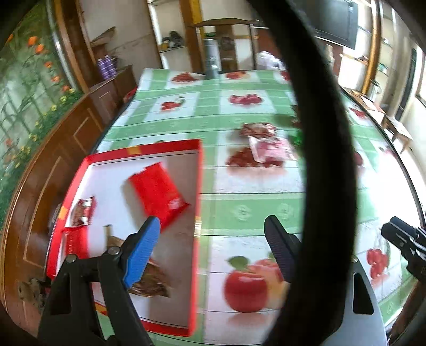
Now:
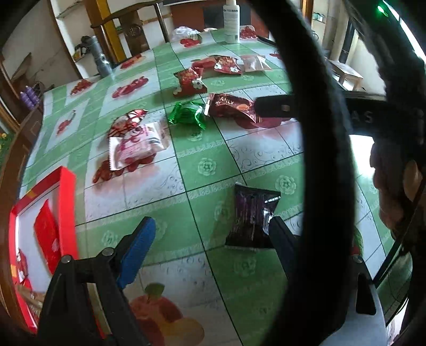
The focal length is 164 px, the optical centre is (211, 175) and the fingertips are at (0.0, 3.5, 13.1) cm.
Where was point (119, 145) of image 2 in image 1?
[260, 144]
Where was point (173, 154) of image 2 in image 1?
[297, 165]
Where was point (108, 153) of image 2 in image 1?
[246, 146]
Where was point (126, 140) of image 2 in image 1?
[269, 144]
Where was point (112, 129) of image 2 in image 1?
[248, 130]
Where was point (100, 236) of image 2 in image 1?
[232, 207]
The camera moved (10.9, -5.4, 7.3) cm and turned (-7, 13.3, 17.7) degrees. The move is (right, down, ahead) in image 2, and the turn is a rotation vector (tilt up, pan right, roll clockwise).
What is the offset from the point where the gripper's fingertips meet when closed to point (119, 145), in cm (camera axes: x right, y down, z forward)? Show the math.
Match in image 1: (260, 144)
Lens distortion: too large to triangulate
Depth by eye ~ 17.2 cm
Right of the camera ~ -11.0 cm
Down from the camera ~ -3.7 cm
Offset = (right, down, depth) - fingertips = (-11.0, -3.7, 17.2) - (0.0, 3.5, 13.1) = (-11.0, -7.2, 4.1) cm
Between the fingers? no
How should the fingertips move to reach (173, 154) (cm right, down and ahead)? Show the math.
Match in image 1: (297, 165)
Lens distortion: too large to triangulate
Depth by eye ~ 18.3 cm
Right of the camera ~ -4.3 cm
Down from the camera ~ -2.5 cm
Offset = (right, down, depth) - fingertips = (-4.3, -2.5, 18.3) - (0.0, 3.5, 13.1) = (-4.3, -6.0, 5.2) cm
Between the fingers? no
